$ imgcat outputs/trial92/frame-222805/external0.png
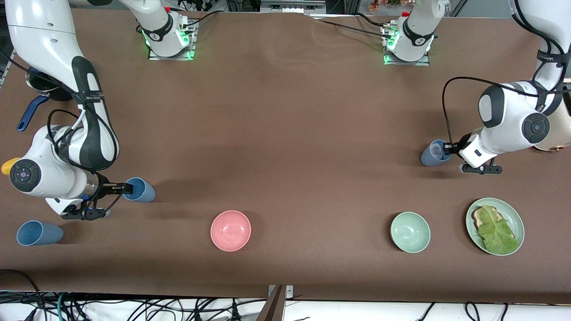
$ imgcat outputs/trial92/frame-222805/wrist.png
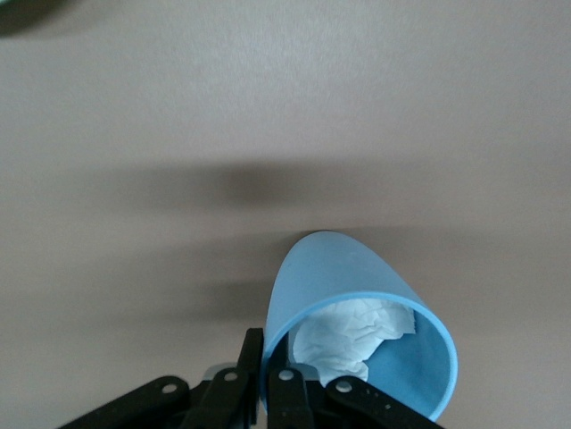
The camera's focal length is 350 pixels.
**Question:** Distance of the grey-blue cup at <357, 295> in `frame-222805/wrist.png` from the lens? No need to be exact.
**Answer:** approximately 0.12 m

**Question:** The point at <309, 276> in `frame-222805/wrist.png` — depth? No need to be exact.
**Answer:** approximately 0.15 m

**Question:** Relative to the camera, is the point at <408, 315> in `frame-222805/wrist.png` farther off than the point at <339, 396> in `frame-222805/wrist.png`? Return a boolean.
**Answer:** true

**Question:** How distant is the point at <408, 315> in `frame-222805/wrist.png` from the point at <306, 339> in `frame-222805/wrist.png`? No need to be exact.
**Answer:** approximately 0.05 m

